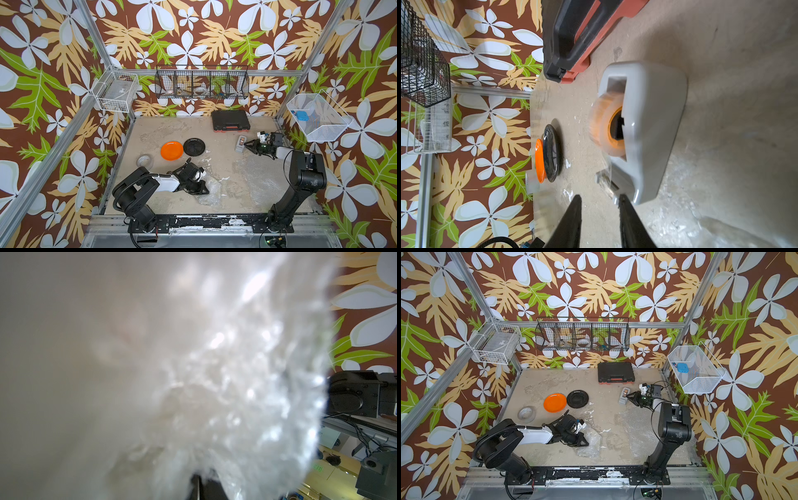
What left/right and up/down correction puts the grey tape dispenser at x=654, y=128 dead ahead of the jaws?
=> Right by 4.1 cm, then up by 3.9 cm
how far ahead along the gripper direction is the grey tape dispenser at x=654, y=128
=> 2.8 cm
